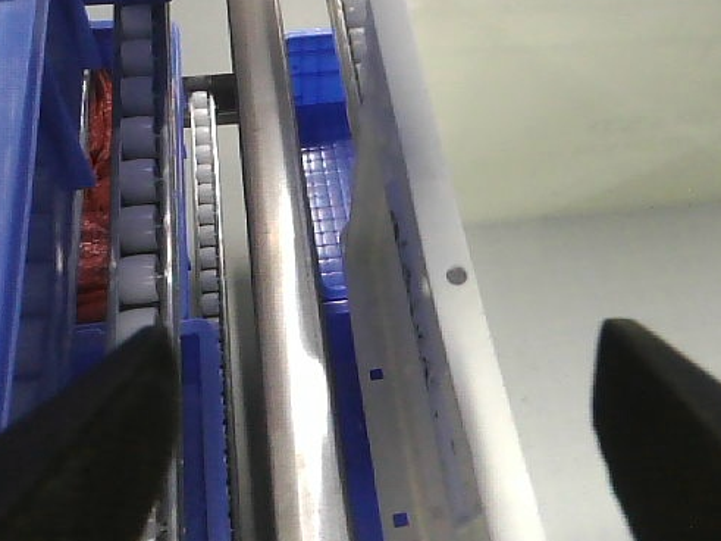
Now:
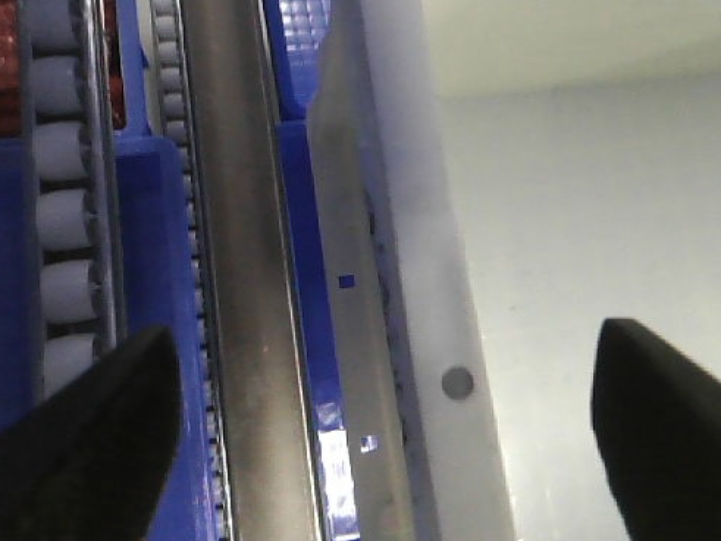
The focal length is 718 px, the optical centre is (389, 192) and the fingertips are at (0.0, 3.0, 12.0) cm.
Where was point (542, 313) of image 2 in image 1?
[549, 403]
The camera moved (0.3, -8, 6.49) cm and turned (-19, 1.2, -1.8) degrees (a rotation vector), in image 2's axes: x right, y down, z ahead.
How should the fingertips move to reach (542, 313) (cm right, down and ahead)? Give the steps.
Match in image 1: (549, 403)
Lens distortion: small
Corrected for the turn = (549, 403) rotated by (19, -1.2, 1.8) degrees = (524, 163)
Parallax in y = 163 − 313 = -150 px
Pixels from centre = 163 − 192 = -29 px
Depth = (focal length × move down − pixels from centre × move ahead) ÷ parallax = (718 × (-8) − (-29) × 6.49) ÷ (-150) = (-5744 − (-188.21)) ÷ (-150) = -5555.79 ÷ (-150) = 37.0 cm
Right of the camera = (x − centre x) × depth ÷ focal length = (542 − 389) × 37.0 ÷ 718 = 7.9 cm
Down from the camera = (y − centre y) × depth ÷ focal length = (313 − 192) × 37.0 ÷ 718 = 6.2 cm
Offset = (right, down, depth) − fingertips = (7.9, 6.2, 37.0) − (0.0, 3.0, 12.0) = (7.9, 3.2, 25.0) cm
Is that point where the fingertips would close? no
